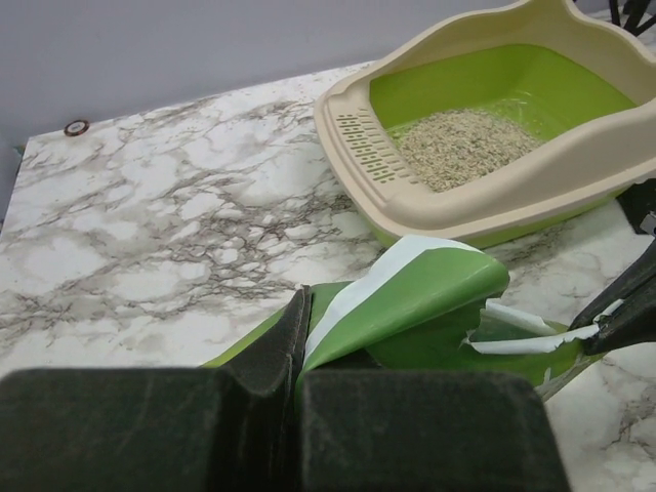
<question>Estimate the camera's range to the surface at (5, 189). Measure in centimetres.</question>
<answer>Approximately 58.8cm.</answer>
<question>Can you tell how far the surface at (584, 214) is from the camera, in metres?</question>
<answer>Somewhere near 0.471m.</answer>
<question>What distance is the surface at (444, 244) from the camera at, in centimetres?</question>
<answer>Depth: 10.5cm.</answer>
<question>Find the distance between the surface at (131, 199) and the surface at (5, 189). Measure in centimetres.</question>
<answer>Straight line: 21.5cm.</answer>
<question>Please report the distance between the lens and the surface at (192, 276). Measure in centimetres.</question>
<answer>About 46.3cm from the camera.</answer>
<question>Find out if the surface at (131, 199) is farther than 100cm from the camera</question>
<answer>no</answer>
